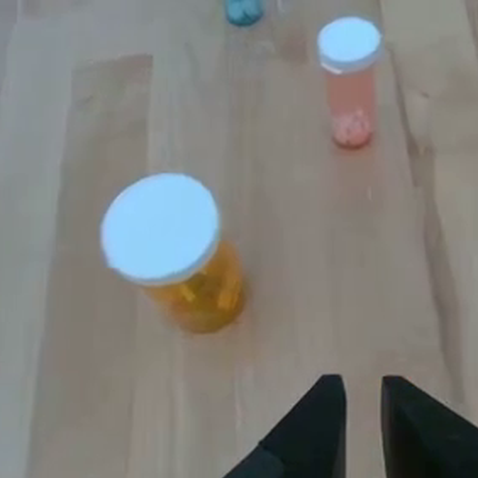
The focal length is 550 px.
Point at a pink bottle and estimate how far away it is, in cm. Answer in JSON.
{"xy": [350, 38], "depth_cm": 23.5}
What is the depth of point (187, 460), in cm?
23.4
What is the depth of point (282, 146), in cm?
29.2
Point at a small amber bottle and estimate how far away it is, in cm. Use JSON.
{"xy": [168, 251], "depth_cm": 19.7}
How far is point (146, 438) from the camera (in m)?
0.239
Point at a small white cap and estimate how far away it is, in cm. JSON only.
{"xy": [161, 219], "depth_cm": 20.3}
